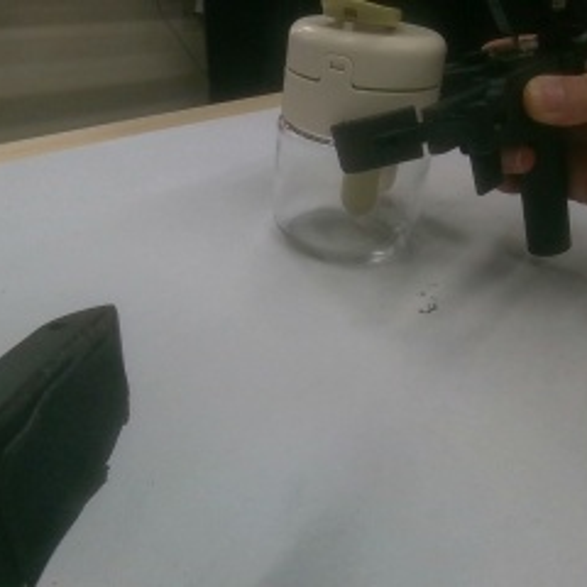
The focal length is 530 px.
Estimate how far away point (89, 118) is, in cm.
155.4
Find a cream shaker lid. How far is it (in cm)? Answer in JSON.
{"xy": [363, 57], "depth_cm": 23.5}
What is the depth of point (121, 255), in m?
0.284
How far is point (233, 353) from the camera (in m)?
0.228
